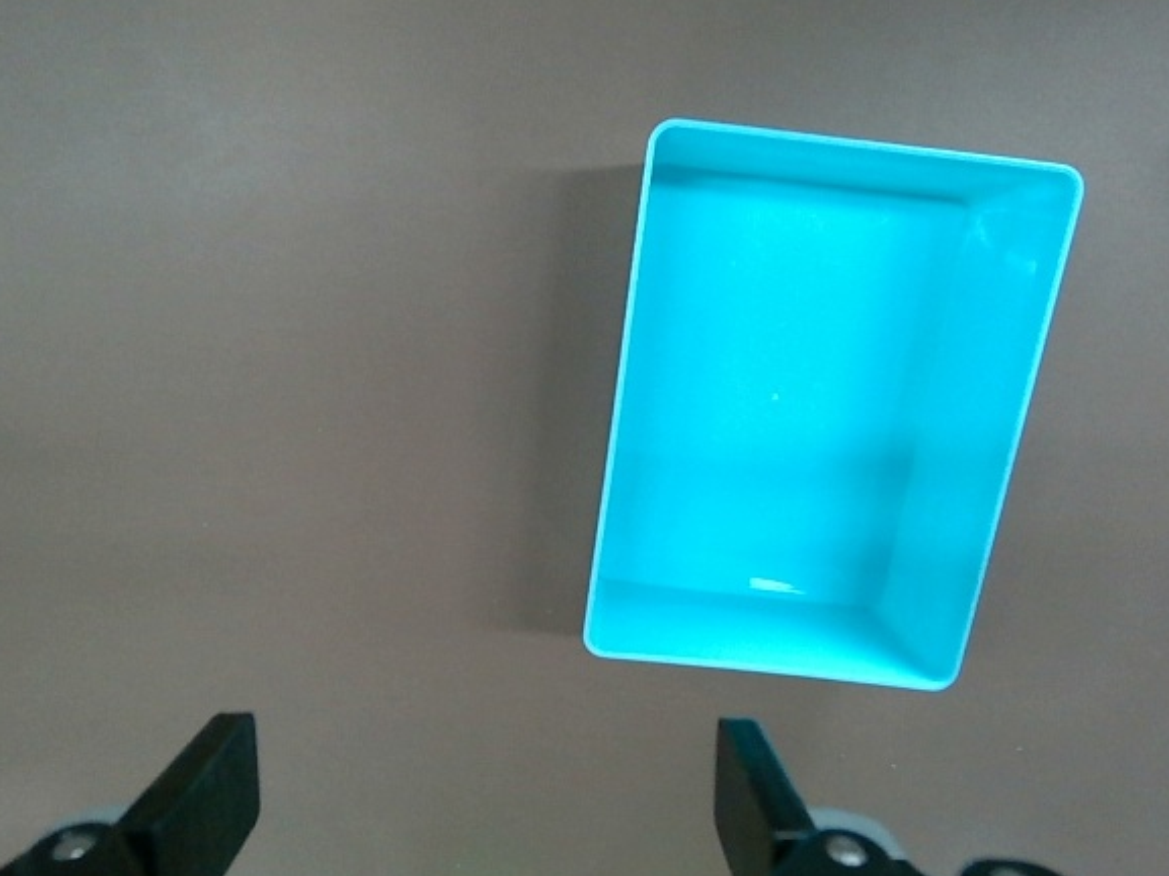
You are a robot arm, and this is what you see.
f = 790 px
Am I right that the bin at <815, 428> is wider than 400 mm? Answer yes or no.
No.
